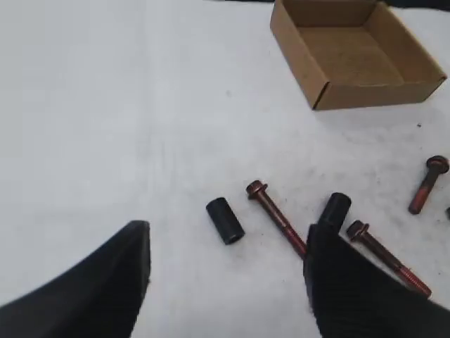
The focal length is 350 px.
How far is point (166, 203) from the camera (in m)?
0.28
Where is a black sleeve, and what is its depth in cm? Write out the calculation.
Position in the image: (225, 220)
Edge pixels: (212, 200), (236, 241)
Size in pixels = √((236 − 212)² + (241 − 200)²) = 48 px
Actual size ≈ 3.7 cm
Depth = focal length × actual size ÷ size in pixels = 350 × 3.7 ÷ 48 = 27.0 cm
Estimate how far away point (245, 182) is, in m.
0.31
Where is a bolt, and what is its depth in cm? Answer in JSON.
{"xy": [275, 217], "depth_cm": 28.2}
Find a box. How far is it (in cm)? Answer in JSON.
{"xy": [355, 53], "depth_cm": 45.5}
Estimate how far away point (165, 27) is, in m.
0.42
